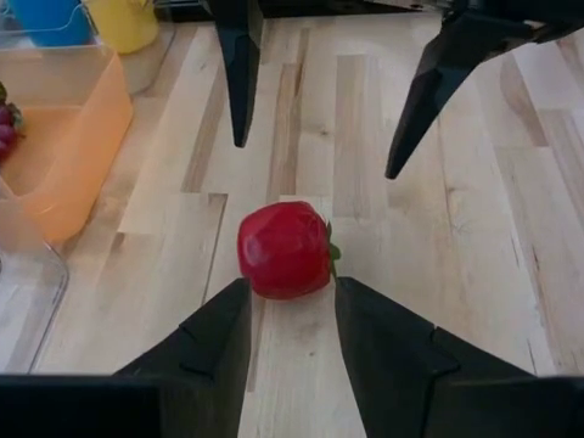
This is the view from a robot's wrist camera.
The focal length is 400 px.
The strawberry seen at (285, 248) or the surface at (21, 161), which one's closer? The strawberry seen at (285, 248).
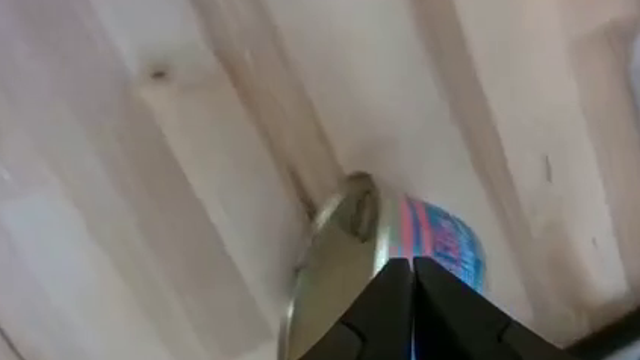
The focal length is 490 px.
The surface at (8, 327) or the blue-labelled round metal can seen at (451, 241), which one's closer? The blue-labelled round metal can seen at (451, 241).
